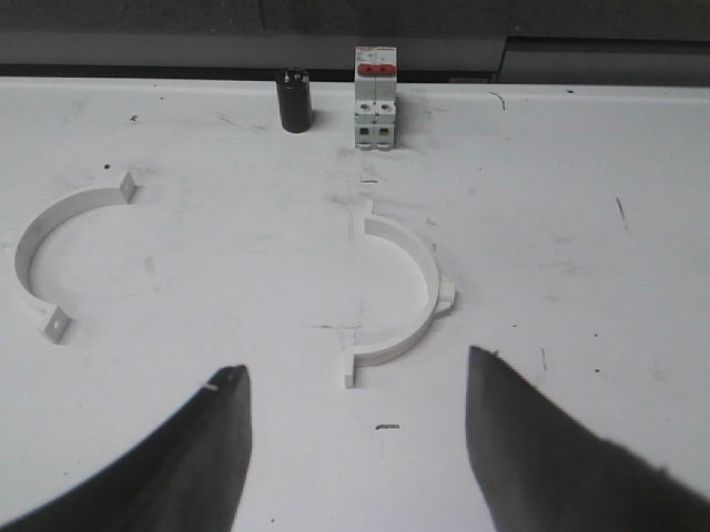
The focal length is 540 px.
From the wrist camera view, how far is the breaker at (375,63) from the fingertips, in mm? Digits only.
391
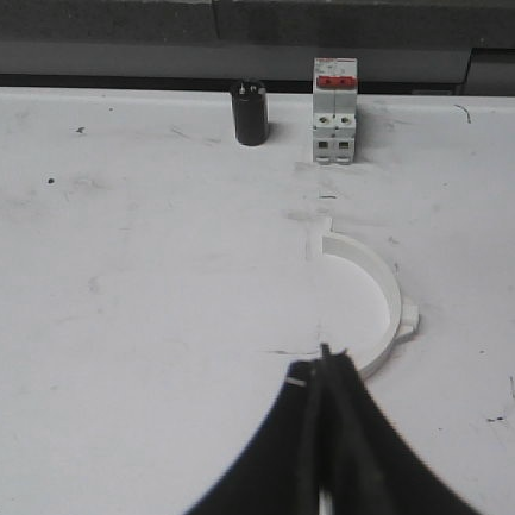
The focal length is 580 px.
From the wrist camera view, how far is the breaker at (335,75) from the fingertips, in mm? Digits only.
389
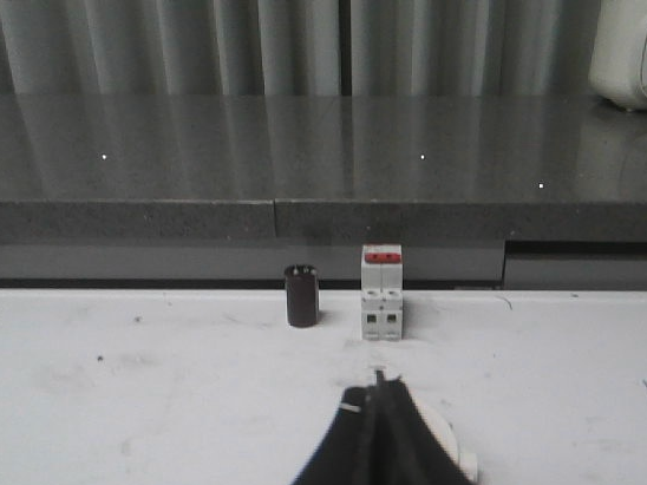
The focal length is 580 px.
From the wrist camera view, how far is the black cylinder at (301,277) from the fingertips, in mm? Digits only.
399
